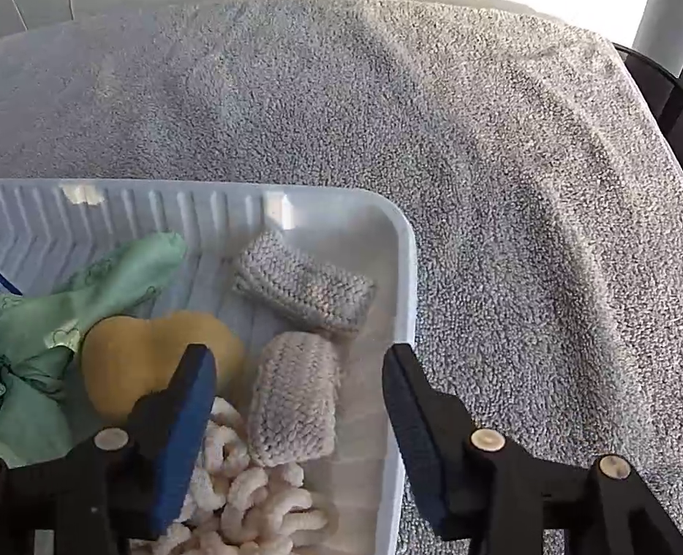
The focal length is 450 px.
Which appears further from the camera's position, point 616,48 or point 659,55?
point 659,55

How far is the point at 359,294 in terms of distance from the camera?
16.3cm

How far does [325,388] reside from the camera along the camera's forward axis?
14.0cm

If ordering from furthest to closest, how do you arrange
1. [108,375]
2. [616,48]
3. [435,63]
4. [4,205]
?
[616,48] → [435,63] → [4,205] → [108,375]

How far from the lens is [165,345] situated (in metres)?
0.138

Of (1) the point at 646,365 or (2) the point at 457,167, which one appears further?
(2) the point at 457,167

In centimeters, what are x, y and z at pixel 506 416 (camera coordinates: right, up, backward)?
(6.4, -5.4, -15.9)

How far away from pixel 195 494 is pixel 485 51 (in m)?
0.313

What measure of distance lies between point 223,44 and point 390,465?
0.297 metres

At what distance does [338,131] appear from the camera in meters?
0.237

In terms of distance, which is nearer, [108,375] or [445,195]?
[108,375]

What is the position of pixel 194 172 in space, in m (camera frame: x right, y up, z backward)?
(-0.078, 0.055, -0.224)

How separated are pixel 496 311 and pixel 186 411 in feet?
0.445

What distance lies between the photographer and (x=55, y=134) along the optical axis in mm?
249

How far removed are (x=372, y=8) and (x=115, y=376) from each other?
0.320 meters

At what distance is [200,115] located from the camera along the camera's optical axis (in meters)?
0.246

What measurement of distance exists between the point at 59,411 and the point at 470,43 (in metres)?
0.332

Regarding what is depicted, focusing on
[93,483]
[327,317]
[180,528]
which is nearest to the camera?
[93,483]

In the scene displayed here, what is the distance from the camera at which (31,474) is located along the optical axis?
0.211ft

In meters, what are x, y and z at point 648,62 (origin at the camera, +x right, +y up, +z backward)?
(0.282, 0.182, -0.299)

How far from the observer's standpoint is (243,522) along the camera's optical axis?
11.3cm

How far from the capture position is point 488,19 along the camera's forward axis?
305mm

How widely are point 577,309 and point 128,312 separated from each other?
0.638 feet
